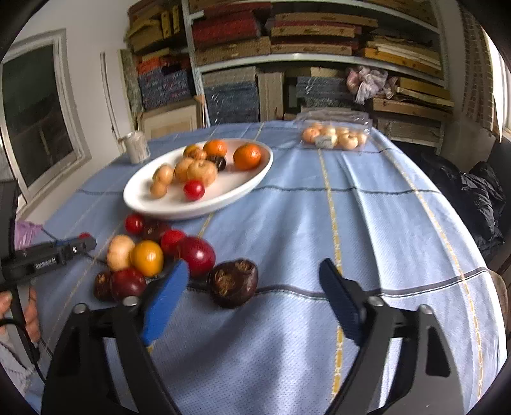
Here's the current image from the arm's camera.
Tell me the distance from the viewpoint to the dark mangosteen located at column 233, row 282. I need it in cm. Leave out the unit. 15.2
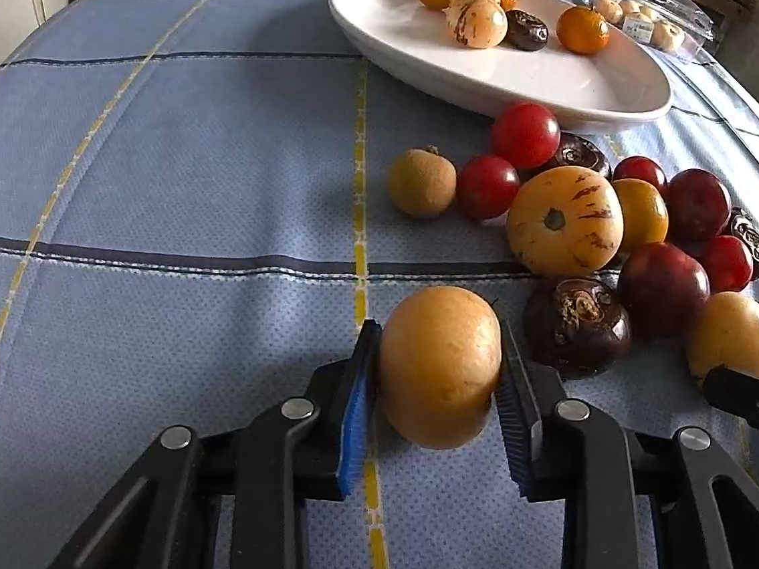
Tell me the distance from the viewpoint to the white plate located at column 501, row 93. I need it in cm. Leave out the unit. 18.2
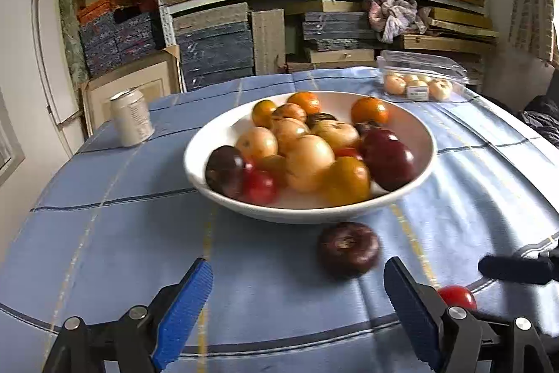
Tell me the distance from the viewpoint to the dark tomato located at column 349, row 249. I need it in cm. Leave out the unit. 15.8
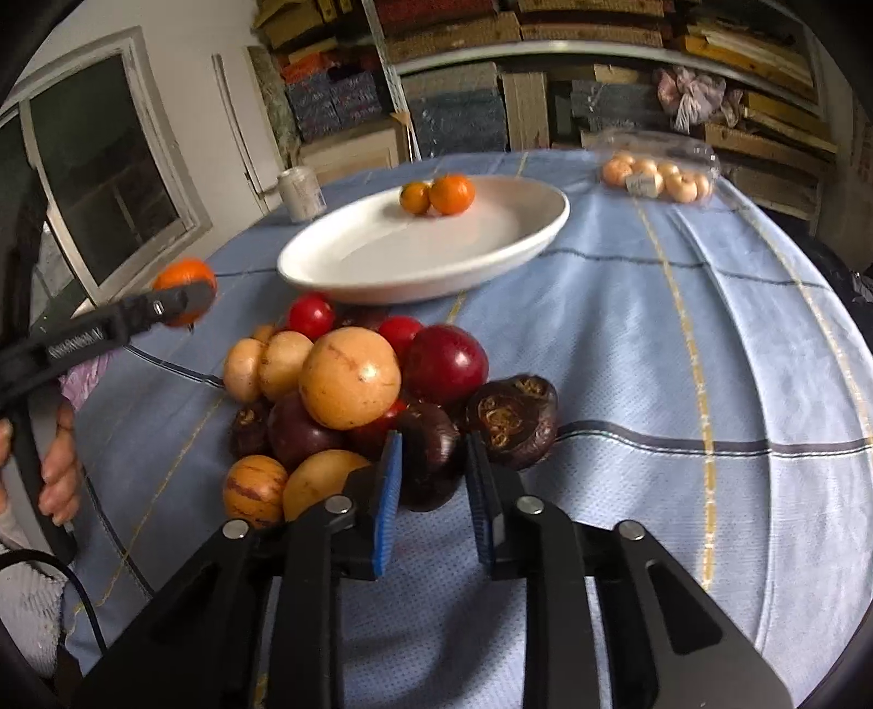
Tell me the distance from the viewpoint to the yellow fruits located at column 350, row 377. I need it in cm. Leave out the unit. 12.4
